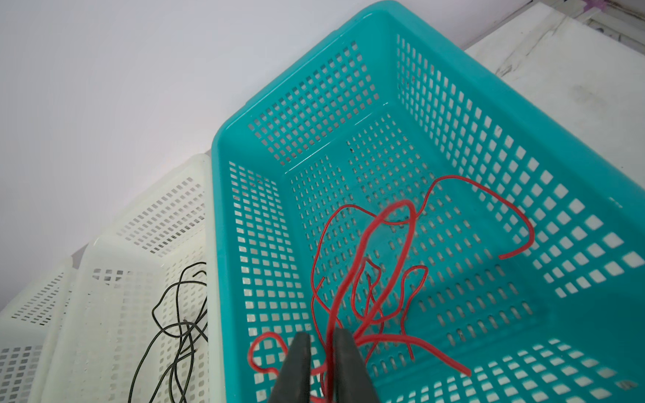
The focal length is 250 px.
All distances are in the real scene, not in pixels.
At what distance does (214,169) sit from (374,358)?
0.255 m

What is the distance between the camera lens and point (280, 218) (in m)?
0.324

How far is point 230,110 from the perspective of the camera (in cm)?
33.0

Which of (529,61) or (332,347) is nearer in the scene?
(332,347)

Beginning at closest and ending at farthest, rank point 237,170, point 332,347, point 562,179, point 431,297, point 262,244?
point 332,347
point 562,179
point 431,297
point 262,244
point 237,170

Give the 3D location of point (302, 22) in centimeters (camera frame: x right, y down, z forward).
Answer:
(-2.2, -18.6, 27.5)

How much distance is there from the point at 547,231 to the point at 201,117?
1.211 feet

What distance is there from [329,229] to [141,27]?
0.275 m

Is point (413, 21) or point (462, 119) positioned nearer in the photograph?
point (462, 119)

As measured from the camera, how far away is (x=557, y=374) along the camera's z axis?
0.456 feet

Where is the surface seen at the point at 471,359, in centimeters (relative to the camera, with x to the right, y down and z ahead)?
(11.7, 11.7, 19.7)

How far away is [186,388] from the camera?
1.009ft

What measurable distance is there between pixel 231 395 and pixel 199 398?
0.176m

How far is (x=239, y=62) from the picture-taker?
0.288 meters

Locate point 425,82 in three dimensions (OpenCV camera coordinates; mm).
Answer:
(100, -108, 243)

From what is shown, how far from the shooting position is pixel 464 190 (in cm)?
24.8

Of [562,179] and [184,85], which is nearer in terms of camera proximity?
[562,179]

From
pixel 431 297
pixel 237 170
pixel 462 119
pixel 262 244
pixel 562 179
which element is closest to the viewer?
pixel 562 179

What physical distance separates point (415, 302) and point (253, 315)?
149 mm

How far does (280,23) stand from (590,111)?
31.4 cm

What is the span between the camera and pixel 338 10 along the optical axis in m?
0.276

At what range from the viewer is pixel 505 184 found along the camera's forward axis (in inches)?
7.45

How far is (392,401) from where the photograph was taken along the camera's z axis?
0.200 m
